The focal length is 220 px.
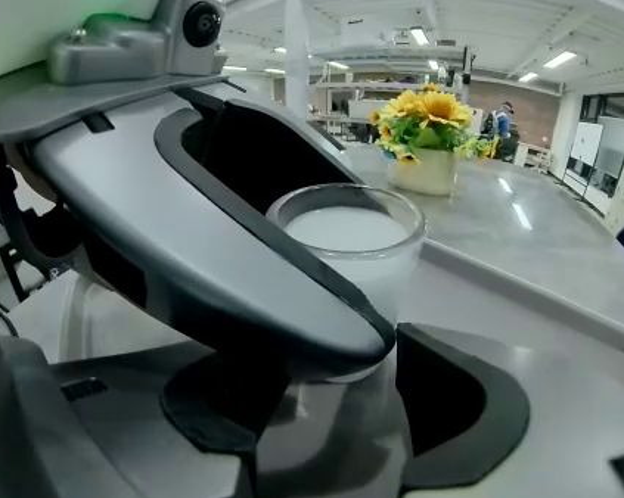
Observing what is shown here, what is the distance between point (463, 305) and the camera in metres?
0.139

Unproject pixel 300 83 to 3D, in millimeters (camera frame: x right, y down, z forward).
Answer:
(-208, -2114, 2393)

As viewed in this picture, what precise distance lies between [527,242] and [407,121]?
0.787ft

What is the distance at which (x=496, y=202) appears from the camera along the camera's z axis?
12.34 inches

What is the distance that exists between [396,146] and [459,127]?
0.098 meters

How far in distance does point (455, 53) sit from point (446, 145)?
2454mm

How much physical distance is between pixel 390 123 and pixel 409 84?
233.9 centimetres

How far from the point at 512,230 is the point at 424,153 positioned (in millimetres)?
176

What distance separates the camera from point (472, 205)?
1.001 feet

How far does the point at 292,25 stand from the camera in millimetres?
1977

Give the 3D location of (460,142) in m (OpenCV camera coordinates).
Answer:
(0.211, -0.148, 0.249)

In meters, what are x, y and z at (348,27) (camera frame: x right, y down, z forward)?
(0.326, -2.369, 1.665)

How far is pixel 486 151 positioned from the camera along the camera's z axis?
0.255 metres

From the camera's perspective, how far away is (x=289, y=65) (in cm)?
230.0

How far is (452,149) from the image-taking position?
0.295m

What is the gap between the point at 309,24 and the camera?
2032 millimetres

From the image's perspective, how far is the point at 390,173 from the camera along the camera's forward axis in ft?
1.229
